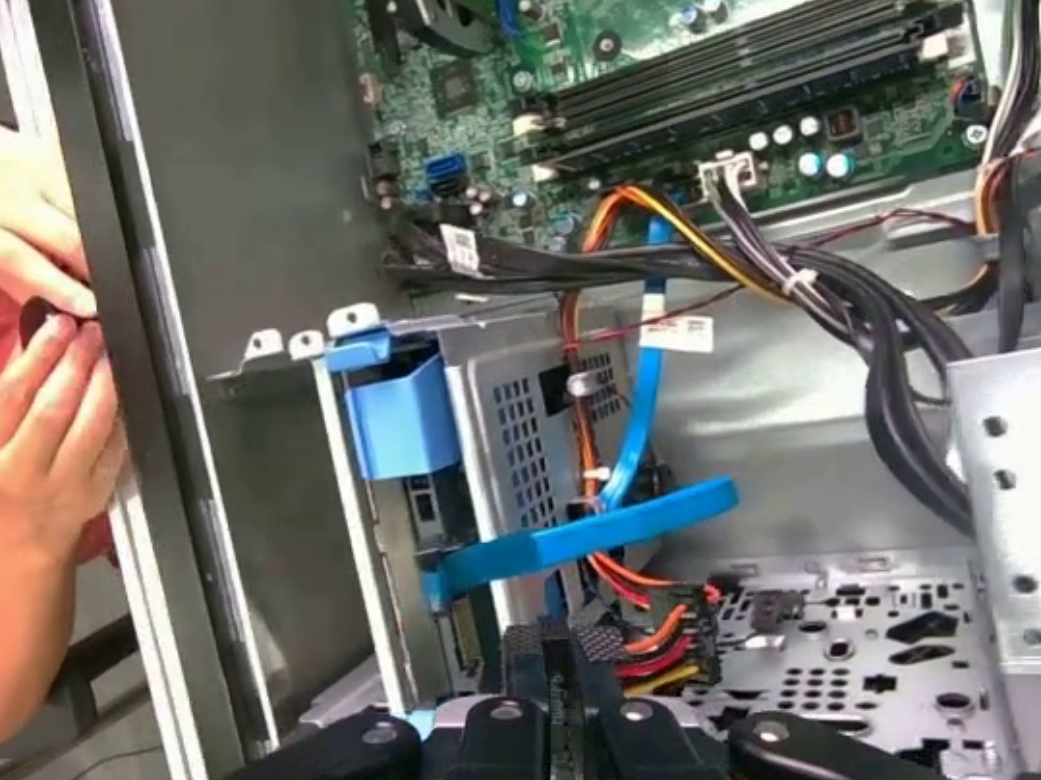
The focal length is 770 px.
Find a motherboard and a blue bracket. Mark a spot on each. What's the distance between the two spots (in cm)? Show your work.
Motherboard: at (562, 47), depth ≈ 31.9 cm
Blue bracket: at (524, 551), depth ≈ 16.1 cm
Difference in the image plane ≈ 17.3 cm
Depth difference = 31.9 - 16.1 = 15.8 cm
Straight-line distance = √(difference in the image plane² + depth difference²) = √(17.3² + 15.8²) = 23.4 cm
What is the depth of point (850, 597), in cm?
29.1
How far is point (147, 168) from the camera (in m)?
0.226
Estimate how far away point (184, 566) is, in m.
0.228
